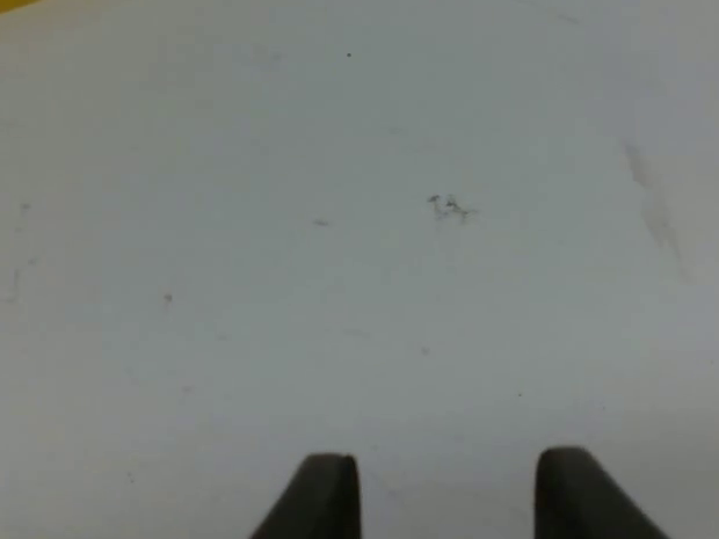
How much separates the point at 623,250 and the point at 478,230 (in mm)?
43

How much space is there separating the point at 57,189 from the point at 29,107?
0.046 metres

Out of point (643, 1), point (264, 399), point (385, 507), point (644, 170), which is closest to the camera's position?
point (385, 507)

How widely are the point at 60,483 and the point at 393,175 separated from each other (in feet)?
0.460

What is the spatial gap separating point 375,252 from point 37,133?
0.404 ft

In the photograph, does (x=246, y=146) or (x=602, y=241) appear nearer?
(x=602, y=241)

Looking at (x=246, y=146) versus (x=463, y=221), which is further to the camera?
(x=246, y=146)

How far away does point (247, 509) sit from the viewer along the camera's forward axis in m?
0.246

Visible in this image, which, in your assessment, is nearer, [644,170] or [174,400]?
[174,400]

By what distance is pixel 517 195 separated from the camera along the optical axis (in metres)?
0.326

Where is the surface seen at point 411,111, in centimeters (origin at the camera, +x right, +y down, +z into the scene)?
(1.8, -5.4, 35.7)

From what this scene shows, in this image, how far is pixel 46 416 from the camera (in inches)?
10.47

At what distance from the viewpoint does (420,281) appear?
0.299 metres

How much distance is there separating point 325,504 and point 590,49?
31.6 cm

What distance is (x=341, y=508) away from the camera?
0.102 m

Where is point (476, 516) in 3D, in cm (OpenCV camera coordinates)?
(2.7, 5.7, 24.4)

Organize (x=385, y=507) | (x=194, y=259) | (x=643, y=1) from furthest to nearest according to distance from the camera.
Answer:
(x=643, y=1) > (x=194, y=259) > (x=385, y=507)

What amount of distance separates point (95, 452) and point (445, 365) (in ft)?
0.296

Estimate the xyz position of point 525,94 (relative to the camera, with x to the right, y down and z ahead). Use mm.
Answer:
(58, -61, 364)

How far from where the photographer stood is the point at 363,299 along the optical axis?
294 millimetres

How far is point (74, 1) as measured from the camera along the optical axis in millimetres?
407

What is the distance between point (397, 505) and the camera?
0.246 m

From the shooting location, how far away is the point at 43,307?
0.292 metres
